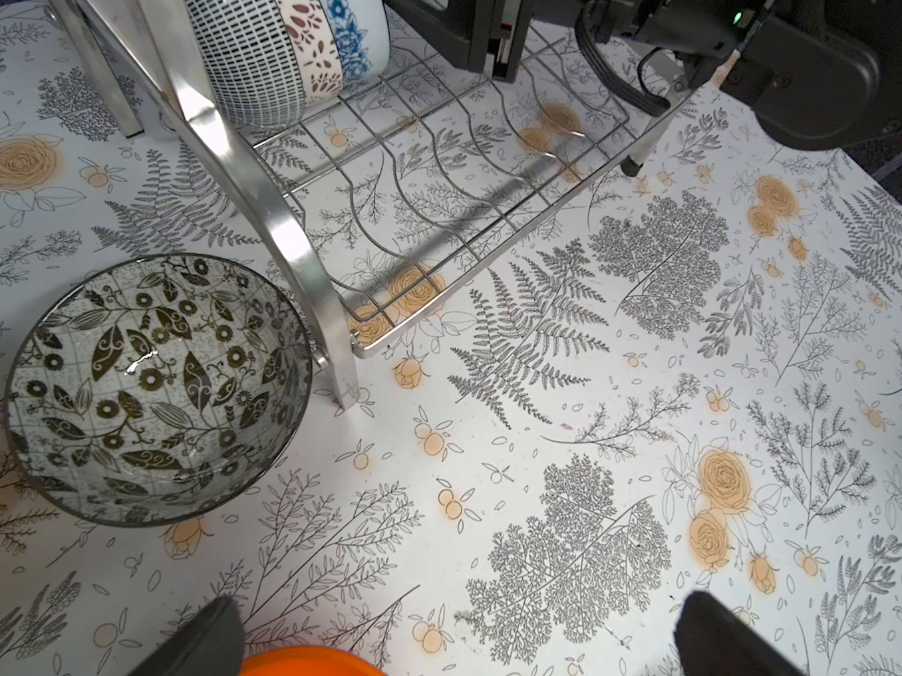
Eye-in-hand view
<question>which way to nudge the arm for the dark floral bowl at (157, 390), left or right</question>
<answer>left</answer>
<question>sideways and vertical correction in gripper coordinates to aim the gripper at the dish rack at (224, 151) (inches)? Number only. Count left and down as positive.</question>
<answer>[3.0, -3.1]</answer>
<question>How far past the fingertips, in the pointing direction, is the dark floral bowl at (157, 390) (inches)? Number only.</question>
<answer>5.6</answer>
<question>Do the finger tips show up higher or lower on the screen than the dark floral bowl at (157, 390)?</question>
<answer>lower</answer>
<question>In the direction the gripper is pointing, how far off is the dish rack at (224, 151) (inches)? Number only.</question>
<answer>3.8</answer>
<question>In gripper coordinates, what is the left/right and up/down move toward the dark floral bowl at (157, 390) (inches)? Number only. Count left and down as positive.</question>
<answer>[6.2, 1.3]</answer>
